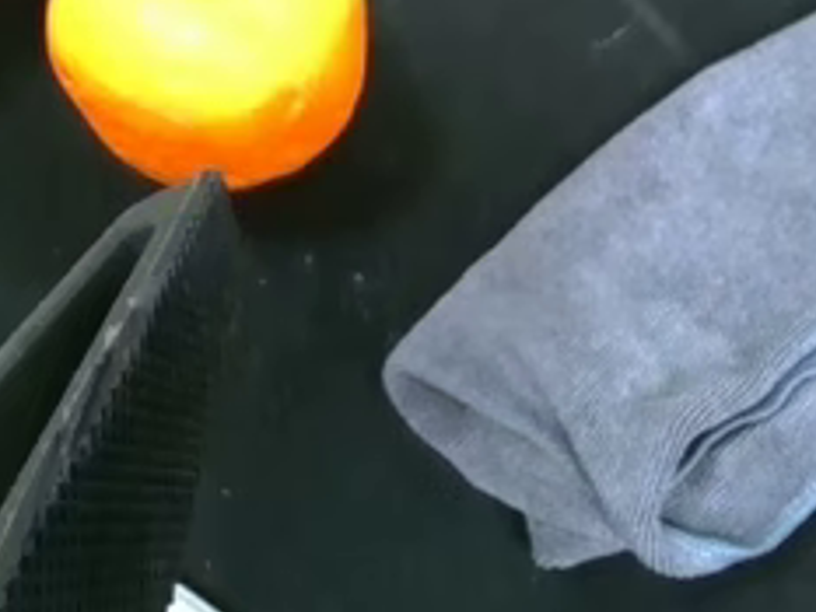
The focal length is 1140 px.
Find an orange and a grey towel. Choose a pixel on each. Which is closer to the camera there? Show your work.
Orange: at (208, 1), depth ≈ 23.6 cm
Grey towel: at (667, 375), depth ≈ 26.6 cm
Compare the depths: 23.6 < 26.6
Closer to the camera: orange
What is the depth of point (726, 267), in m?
0.293
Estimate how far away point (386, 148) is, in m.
0.304
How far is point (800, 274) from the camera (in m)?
0.295
